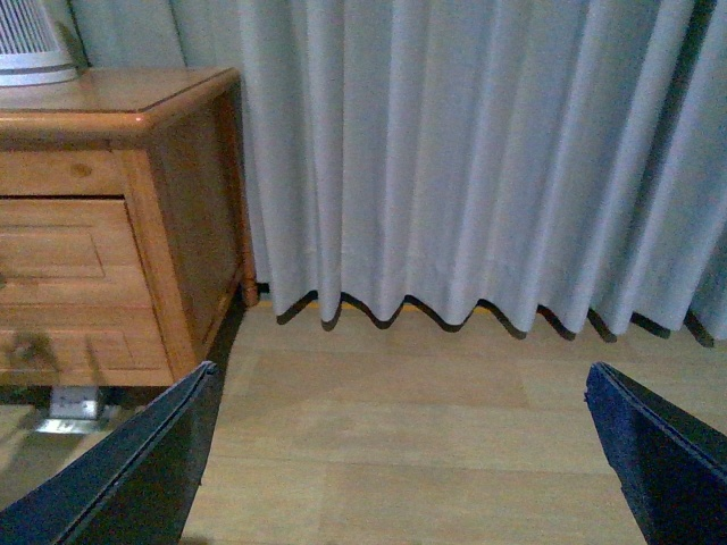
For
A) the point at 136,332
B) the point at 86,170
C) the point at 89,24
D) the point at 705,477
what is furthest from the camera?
the point at 89,24

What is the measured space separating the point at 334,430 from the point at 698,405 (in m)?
0.667

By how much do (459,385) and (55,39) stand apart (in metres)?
0.856

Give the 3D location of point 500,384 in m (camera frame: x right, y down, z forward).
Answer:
(0.262, 0.205, 0.867)

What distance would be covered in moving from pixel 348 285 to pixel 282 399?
0.269m

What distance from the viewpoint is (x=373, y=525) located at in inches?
24.47

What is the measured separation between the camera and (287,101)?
76.6 cm

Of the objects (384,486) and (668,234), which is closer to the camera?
(384,486)

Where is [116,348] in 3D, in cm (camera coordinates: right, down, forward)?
(-34.1, 9.7, 61.9)

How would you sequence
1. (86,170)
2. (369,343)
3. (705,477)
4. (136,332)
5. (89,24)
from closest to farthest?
(705,477)
(86,170)
(136,332)
(89,24)
(369,343)

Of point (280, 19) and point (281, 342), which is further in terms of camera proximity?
point (281, 342)

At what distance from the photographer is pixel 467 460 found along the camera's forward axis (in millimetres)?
711

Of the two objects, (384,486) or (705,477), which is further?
(384,486)

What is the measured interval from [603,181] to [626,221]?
4.00 inches

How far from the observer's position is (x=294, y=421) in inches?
30.64

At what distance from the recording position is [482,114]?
0.730 meters

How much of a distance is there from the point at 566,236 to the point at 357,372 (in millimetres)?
477

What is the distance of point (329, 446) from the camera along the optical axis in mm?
733

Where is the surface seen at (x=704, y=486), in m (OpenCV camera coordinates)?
(0.054, 0.033, 0.071)

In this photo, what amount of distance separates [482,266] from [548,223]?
0.149 meters

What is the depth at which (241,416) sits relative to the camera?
0.793 m

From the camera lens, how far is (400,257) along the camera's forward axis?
880 millimetres

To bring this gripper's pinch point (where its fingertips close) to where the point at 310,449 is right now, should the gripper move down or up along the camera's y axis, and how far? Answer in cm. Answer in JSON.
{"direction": "down", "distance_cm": 25.4}

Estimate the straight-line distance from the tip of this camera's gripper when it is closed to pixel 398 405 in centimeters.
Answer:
74.5

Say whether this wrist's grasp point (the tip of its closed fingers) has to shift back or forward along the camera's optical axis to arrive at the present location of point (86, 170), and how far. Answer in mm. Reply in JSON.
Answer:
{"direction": "forward", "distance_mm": 395}

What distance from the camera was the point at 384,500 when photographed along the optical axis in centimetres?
65.4

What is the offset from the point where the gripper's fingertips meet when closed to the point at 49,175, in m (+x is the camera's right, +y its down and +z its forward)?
(-0.357, -0.136, 0.397)
